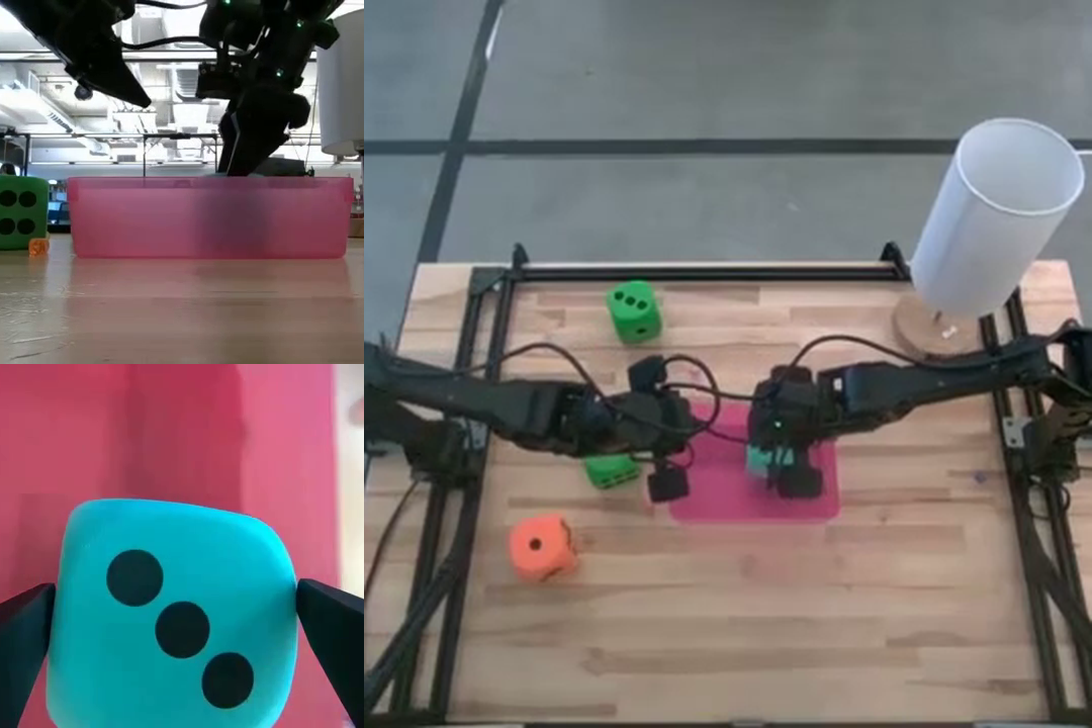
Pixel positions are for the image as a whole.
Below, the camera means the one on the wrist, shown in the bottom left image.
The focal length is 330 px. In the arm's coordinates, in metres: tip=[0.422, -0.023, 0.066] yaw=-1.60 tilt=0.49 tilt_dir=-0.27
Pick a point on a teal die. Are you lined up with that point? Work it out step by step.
Teal die: at (175, 618)
Spot straight below the gripper: (185, 600)
Offset right in the picture ~ -0.006 m
Offset up in the picture ~ -0.004 m
Picture right, in the arm's axes = (cos(yaw), sin(yaw)) = (cos(-1.60), sin(-1.60)) = (-0.029, -1.000)
Picture up, in the arm's axes = (-sin(yaw), cos(yaw)) = (1.000, -0.029)
Move = offset right * picture right + offset up * picture up = -0.006 * (-0.029, -1.000) + (-0.004) * (1.000, -0.029) = (-0.004, 0.006) m
New position = tip + move = (0.422, -0.023) + (-0.004, 0.006) = (0.418, -0.017) m
Length of the move = sqrt((-0.004)**2 + 0.006**2) = 0.007 m
Lined up (within 0.02 m)? 0.007 < 0.02, so yes
